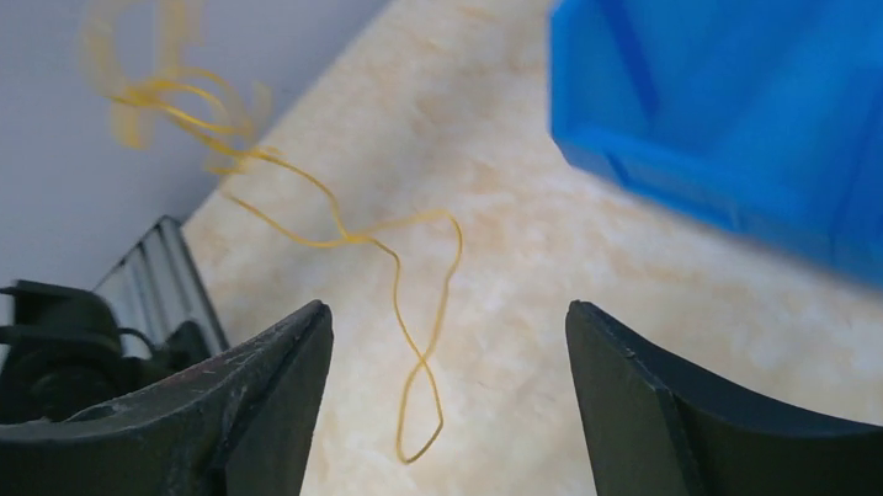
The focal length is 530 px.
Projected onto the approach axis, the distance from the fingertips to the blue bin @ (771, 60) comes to 8.2 inches.
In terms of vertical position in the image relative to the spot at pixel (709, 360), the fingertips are further up.
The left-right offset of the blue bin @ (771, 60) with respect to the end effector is 7.5 inches to the right.
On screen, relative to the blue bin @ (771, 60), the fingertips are lower.
